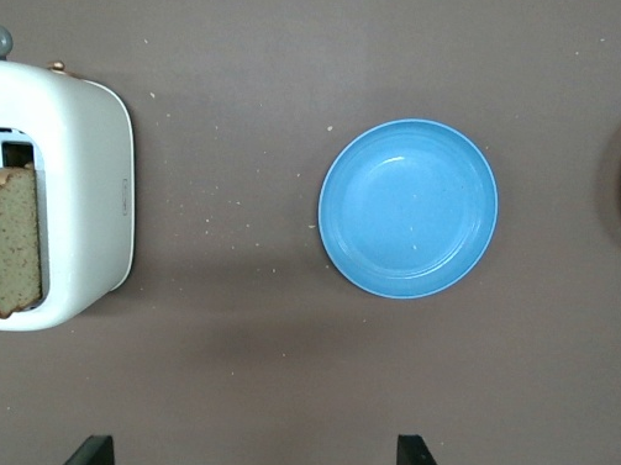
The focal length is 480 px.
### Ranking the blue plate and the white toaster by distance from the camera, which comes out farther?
blue plate

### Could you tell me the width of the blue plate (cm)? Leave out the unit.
19.8

